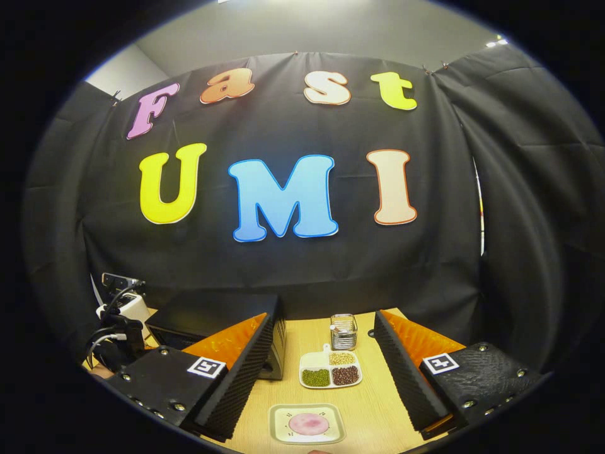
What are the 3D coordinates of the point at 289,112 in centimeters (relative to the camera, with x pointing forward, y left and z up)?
(64.2, 5.7, 48.3)

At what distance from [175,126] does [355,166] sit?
757 millimetres

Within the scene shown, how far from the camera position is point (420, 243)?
26.85 inches

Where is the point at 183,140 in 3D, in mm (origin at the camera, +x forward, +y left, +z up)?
(621, 474, 380)

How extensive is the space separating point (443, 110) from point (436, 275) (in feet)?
2.923

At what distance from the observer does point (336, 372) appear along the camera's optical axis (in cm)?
38.0

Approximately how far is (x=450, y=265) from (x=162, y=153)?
50.59 inches

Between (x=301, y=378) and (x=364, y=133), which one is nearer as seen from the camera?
(x=301, y=378)

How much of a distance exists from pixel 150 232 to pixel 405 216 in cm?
98.2

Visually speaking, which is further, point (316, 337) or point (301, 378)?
point (316, 337)

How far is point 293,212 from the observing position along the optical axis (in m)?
0.669

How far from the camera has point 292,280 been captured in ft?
2.221

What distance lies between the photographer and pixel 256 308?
47.2 centimetres

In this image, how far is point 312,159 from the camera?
65.5 cm

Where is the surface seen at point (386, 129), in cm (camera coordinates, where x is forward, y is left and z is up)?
(66.0, -31.9, 43.9)

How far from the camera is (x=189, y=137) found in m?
0.622

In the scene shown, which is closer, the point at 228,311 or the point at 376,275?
the point at 228,311

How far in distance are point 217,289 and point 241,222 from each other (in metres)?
0.297

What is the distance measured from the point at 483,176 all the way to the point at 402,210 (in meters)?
0.461

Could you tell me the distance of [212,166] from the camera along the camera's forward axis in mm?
639

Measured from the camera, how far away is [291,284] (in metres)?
0.677
